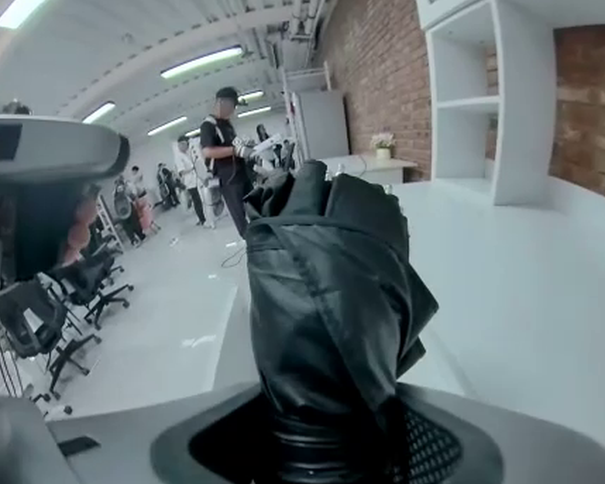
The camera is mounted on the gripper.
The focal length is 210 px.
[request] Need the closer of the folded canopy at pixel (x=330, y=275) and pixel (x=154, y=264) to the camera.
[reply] the folded canopy at pixel (x=330, y=275)
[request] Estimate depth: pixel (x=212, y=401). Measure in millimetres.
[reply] 70mm
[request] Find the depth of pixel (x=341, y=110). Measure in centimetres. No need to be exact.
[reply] 233cm
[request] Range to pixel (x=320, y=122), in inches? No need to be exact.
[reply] 93in
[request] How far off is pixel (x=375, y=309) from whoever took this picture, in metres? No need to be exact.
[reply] 0.08m
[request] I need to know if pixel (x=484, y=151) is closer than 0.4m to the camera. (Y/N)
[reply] N
